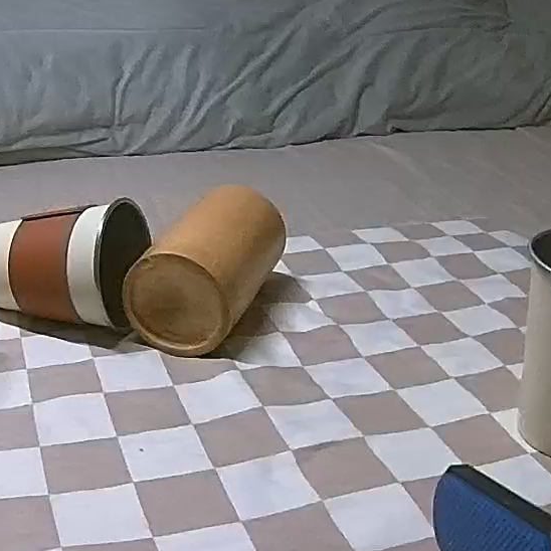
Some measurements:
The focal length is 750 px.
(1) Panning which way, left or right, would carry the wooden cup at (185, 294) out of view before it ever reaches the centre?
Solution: right
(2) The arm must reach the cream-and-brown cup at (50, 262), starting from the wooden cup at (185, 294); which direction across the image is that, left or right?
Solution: left
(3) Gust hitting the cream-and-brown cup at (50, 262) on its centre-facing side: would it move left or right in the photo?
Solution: left
